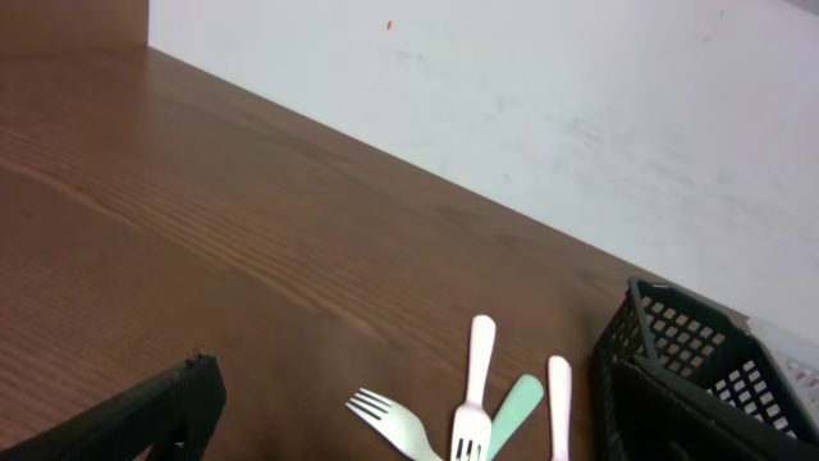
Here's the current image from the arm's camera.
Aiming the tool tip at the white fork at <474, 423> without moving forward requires 4 cm to the right and 18 cm down.
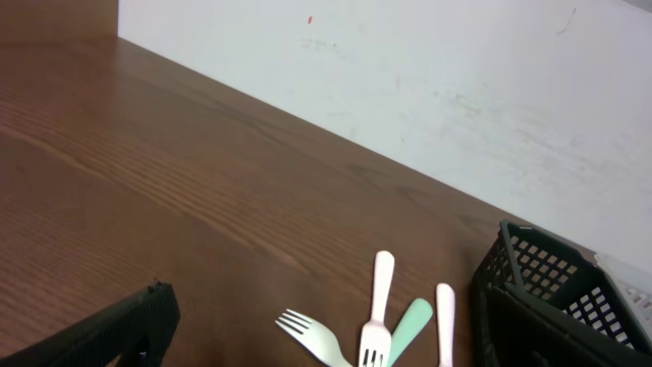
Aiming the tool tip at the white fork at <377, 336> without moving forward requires 4 cm to the right and 18 cm down.
